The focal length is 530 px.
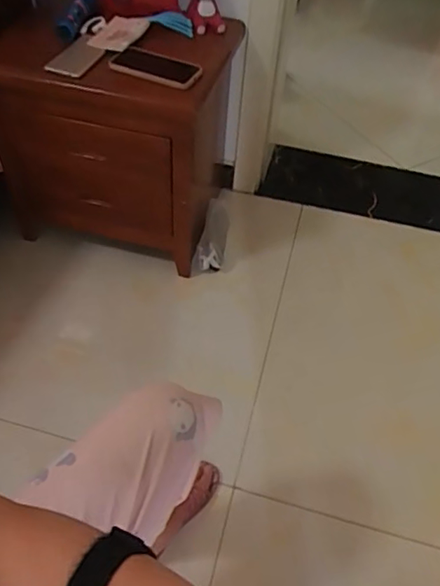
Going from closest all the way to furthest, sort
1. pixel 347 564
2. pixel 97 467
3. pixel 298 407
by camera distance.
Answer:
pixel 97 467 < pixel 347 564 < pixel 298 407

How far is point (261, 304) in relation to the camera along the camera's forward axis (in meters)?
1.179

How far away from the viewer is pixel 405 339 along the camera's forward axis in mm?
1108

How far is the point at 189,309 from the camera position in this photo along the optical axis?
3.875 feet

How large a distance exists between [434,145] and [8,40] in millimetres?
1258

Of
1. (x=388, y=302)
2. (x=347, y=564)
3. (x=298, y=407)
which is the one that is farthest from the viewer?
(x=388, y=302)

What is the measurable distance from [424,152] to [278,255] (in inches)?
27.42

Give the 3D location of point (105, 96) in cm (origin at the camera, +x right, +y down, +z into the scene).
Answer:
(-20.8, -35.5, 94.5)

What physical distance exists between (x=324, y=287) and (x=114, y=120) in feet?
1.849

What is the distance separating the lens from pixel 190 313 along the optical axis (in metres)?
1.175

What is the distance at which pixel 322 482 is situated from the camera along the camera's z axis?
3.199ft

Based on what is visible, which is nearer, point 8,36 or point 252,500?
point 252,500

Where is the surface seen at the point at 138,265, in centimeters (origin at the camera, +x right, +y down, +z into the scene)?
(-19.5, -6.6, 126.5)

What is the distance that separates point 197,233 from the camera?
4.027ft

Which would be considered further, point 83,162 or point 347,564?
point 83,162

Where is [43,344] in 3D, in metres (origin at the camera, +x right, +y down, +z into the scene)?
(-0.369, 0.108, 1.112)

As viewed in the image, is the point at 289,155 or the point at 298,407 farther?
the point at 289,155

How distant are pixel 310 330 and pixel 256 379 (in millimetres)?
156

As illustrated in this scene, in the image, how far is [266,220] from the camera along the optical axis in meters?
1.370

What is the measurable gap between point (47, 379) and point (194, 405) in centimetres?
58.9

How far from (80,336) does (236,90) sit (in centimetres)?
66.0

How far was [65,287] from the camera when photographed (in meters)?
1.170

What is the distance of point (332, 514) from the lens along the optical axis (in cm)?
94.0
